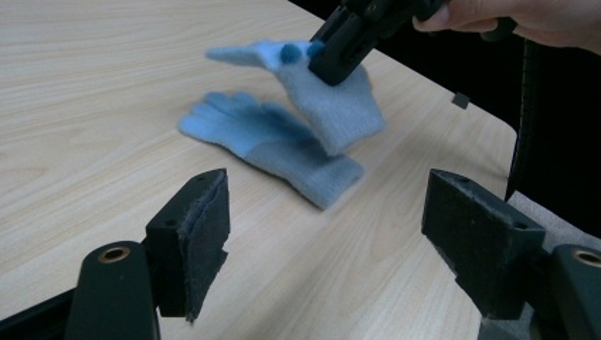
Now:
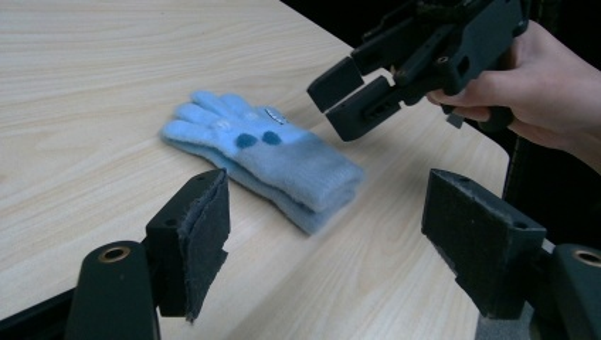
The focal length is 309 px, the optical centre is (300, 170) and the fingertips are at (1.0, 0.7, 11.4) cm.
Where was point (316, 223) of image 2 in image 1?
[329, 197]
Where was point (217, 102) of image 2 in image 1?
[226, 101]
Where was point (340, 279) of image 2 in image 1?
[354, 249]
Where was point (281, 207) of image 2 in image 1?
[295, 185]
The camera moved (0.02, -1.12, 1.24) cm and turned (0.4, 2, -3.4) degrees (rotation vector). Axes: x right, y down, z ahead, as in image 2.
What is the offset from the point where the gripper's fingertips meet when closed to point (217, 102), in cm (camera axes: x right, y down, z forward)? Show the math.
Same point in image 1: (226, 101)
Lens distortion: small
Without the rotation = (226, 101) rotated by (-0.4, -2, 3.4) degrees = (219, 98)
Disparity in y = 98 - 102 = -4 px, too small to triangulate
Depth by eye ≈ 22.9 cm
Right of the camera = (x - centre x) · depth / focal length = (217 - 300) · 22.9 / 309 = -6.2 cm
Down from the camera = (y - centre y) · depth / focal length = (102 - 170) · 22.9 / 309 = -5.0 cm
Offset = (right, down, depth) - fingertips = (-6.2, -5.0, 22.9) - (1.0, 0.7, 11.4) = (-7.2, -5.7, 11.5) cm
Between the fingers? no
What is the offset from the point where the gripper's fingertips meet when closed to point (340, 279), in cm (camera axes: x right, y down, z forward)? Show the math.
Same point in image 1: (354, 249)
Lens distortion: small
Without the rotation = (354, 249) rotated by (-0.4, -2, 3.4) degrees = (338, 254)
Disparity in y = 254 - 279 = -25 px
Pixels from centre = 254 - 170 = 84 px
Depth = (focal length · move down - pixels from centre · move ahead) / disparity = (309 · (-1.12) - 84 · 1.24) / (-25) = (-346.08 - 104.16) / (-25) = -450.24 / (-25) = 18.0 cm
Right of the camera = (x - centre x) · depth / focal length = (340 - 300) · 18.0 / 309 = 2.3 cm
Down from the camera = (y - centre y) · depth / focal length = (279 - 170) · 18.0 / 309 = 6.3 cm
Offset = (right, down, depth) - fingertips = (2.3, 6.3, 18.0) - (1.0, 0.7, 11.4) = (1.3, 5.6, 6.6) cm
Between the fingers? no
